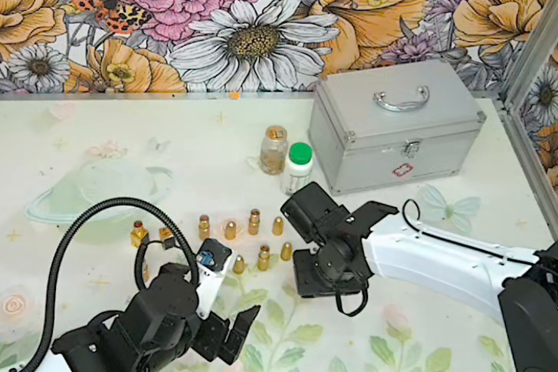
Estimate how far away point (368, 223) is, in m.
0.666
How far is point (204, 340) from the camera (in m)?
0.718
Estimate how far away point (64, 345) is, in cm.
59.2
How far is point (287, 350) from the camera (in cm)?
89.8
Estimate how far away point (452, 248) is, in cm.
57.1
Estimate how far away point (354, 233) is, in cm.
65.6
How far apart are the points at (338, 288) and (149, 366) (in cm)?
29.3
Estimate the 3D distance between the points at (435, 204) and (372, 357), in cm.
32.8
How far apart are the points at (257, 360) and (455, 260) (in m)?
0.422
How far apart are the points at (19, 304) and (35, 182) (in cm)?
25.0
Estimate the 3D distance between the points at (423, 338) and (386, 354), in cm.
6.7
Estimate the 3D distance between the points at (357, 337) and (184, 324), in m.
0.403
